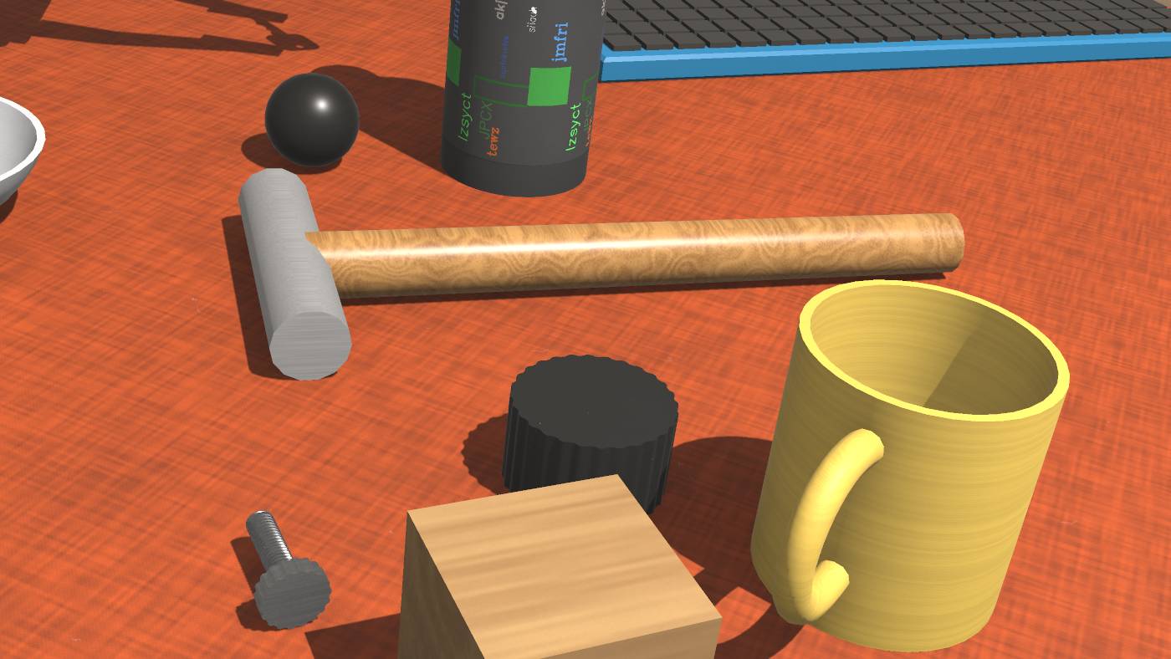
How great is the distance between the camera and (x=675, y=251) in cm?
55.4

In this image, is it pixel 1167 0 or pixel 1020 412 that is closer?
pixel 1020 412

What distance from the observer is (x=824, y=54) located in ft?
2.625

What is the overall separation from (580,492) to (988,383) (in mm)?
140

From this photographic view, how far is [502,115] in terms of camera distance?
0.607 m

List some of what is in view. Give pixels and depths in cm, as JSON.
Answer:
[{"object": "ball", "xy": [312, 120], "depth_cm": 60.1}, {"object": "bolt", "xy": [285, 578], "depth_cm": 37.2}]

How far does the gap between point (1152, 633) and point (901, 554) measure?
0.093m

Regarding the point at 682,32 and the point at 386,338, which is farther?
the point at 682,32

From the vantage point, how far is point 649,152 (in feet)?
2.242

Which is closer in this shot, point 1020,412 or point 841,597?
point 1020,412

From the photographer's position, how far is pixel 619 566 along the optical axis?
0.333 meters

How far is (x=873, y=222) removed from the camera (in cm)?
58.4

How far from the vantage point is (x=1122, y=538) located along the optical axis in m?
0.460

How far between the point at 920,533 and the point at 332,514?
0.549 feet

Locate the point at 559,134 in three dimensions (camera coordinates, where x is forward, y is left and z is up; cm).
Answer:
(61.6, 1.1, 8.3)

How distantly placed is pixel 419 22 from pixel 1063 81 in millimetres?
373

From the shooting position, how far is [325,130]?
60.4 centimetres

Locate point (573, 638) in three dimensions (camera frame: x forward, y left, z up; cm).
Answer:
(31.0, 0.3, -6.6)
